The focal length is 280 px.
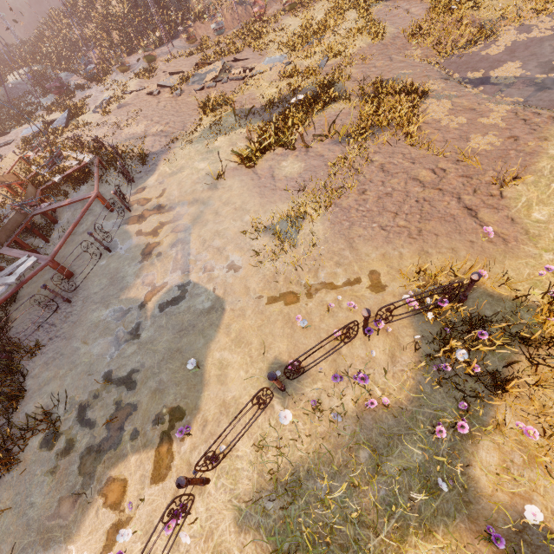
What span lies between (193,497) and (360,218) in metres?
6.99

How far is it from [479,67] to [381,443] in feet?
47.8

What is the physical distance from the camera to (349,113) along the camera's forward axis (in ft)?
34.7

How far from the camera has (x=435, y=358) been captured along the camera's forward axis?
485cm

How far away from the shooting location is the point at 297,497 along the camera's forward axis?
14.7 ft

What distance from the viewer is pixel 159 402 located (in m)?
5.93

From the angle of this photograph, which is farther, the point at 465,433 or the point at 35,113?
the point at 35,113

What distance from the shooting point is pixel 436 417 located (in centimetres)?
465

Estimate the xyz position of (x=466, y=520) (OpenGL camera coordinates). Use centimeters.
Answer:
(276, -355, -405)

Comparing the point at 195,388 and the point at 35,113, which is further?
the point at 35,113

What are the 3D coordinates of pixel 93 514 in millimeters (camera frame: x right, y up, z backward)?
(-3321, -4292, -5013)

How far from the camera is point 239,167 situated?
10211mm

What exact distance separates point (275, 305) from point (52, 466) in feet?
18.5

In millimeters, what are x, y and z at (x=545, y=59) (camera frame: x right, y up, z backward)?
(10134, 8204, -10465)

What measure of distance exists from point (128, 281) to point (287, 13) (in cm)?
2661

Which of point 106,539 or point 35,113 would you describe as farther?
point 35,113

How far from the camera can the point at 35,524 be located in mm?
5140

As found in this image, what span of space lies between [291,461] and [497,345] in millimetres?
4049

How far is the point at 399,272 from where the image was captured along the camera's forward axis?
6.26 meters

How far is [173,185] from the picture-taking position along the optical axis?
10.7m

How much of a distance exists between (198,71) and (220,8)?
13007mm

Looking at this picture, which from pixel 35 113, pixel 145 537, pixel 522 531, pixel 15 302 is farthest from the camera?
pixel 35 113

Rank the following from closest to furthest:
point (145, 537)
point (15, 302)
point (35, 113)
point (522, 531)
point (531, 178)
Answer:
point (522, 531) → point (145, 537) → point (531, 178) → point (15, 302) → point (35, 113)
